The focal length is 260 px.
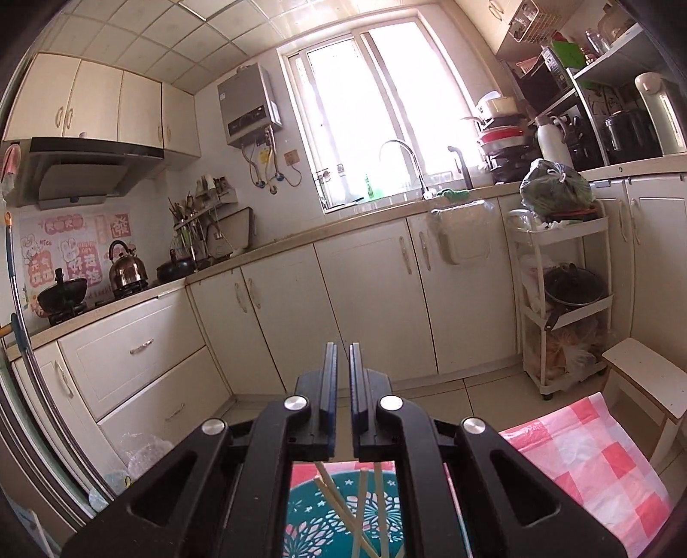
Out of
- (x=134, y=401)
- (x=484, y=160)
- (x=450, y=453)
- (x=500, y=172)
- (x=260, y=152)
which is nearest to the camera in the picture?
(x=450, y=453)

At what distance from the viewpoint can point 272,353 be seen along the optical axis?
1206mm

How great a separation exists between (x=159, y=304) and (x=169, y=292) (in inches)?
3.58

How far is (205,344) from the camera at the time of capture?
4.134 ft

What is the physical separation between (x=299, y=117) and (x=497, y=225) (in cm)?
135.1

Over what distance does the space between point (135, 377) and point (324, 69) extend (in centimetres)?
213.6

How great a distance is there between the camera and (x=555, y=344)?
0.678 meters

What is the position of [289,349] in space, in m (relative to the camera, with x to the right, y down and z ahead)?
(-0.250, 0.283, 1.177)

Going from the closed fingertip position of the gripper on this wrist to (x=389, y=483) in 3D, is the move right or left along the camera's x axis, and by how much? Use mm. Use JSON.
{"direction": "right", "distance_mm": 31}

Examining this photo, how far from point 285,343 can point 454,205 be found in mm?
918

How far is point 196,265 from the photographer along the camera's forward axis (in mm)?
1461

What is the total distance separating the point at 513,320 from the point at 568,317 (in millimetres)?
306

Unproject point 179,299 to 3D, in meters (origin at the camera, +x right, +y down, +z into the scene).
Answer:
(-0.834, 0.062, 1.155)

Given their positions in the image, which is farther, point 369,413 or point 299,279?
point 299,279

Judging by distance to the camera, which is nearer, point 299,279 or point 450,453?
point 450,453

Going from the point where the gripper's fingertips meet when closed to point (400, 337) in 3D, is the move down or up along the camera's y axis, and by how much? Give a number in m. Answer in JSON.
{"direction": "down", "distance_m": 0.165}

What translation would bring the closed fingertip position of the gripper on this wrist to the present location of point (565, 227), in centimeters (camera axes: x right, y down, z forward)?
(65.6, -21.4, 43.2)

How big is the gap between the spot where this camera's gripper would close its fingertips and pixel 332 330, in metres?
0.987

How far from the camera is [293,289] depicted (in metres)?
1.098

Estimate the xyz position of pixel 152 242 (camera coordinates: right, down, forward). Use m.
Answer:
(-1.385, -0.329, 1.531)

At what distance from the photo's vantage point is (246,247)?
1.541m

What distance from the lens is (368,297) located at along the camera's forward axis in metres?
1.035

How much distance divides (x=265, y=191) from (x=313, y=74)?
95.0cm

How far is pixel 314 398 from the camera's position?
85 millimetres

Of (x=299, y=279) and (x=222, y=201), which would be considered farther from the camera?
(x=222, y=201)

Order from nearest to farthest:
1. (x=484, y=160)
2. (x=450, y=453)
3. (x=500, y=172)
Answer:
(x=450, y=453)
(x=500, y=172)
(x=484, y=160)

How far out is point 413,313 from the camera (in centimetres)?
100.9
